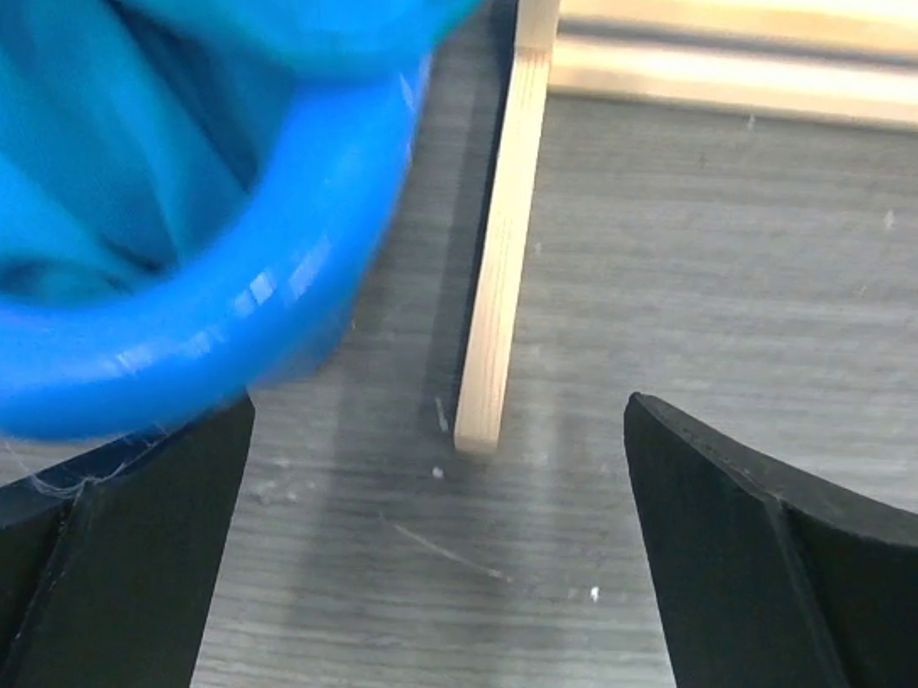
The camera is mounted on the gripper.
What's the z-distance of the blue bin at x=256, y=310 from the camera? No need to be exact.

That's 8 cm.

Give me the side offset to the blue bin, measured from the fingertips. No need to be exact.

2 cm left.

